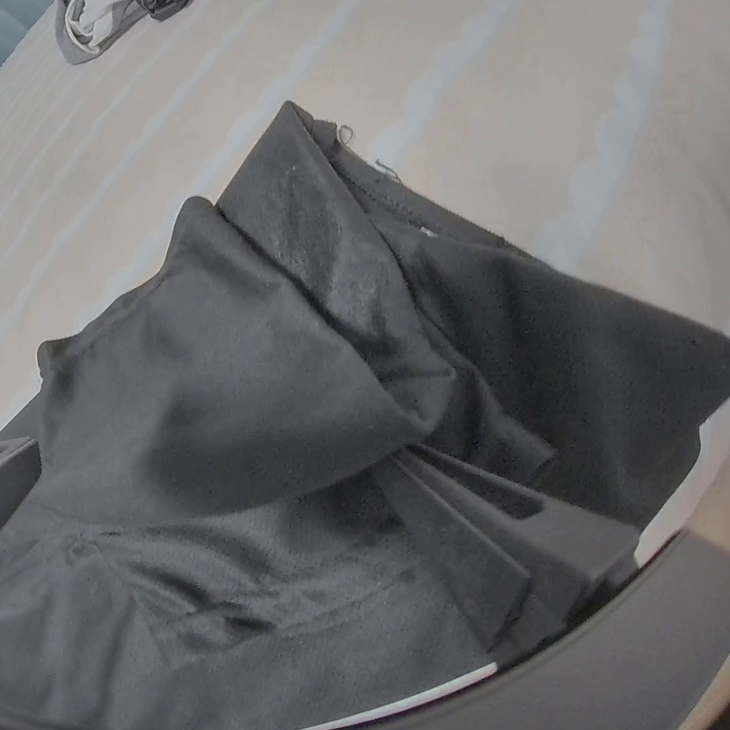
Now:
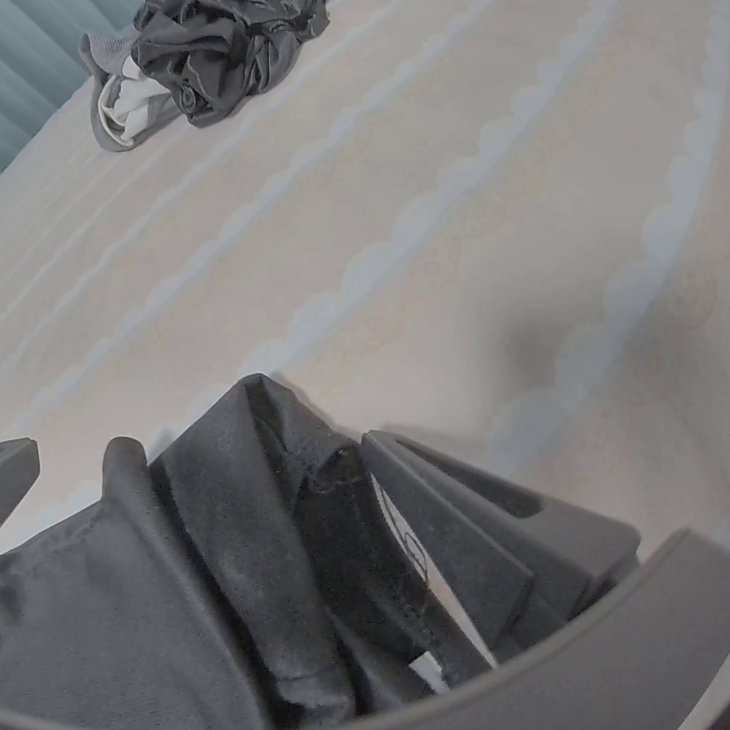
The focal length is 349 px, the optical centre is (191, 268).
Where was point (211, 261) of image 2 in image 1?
[191, 88]
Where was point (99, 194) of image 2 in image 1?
[75, 94]
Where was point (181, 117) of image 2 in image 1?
[143, 17]
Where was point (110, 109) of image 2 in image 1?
[77, 22]
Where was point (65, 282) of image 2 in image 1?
[59, 160]
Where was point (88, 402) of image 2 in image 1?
[105, 216]
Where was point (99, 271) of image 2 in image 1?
[92, 136]
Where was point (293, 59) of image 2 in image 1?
out of view
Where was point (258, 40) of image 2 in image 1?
out of view
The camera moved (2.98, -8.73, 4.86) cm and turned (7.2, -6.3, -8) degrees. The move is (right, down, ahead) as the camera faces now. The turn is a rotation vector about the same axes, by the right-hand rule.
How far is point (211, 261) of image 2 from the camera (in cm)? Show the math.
Same point in image 1: (191, 88)
Lens distortion: too large to triangulate
Depth by eye ≈ 18.5 cm
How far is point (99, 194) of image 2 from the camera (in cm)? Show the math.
Same point in image 1: (75, 94)
Lens distortion: too large to triangulate
Depth by eye ≈ 34.4 cm
